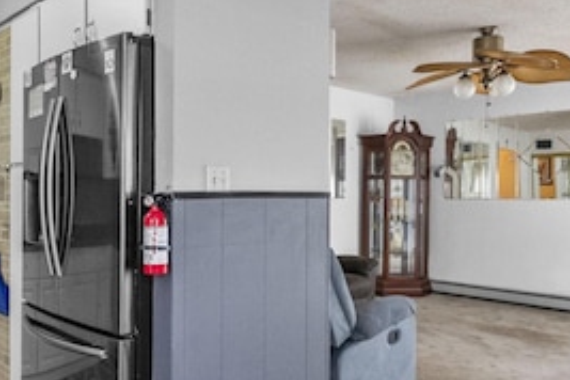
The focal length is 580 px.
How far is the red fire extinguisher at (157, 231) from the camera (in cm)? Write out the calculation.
Edges: (153, 196), (153, 277)
Real size ≈ 29.1 cm
Size in pixels = 277 - 196 = 81 px
Distance from the camera = focal length × real size / size in pixels = 580 × 29.1 / 81 = 208.4 cm
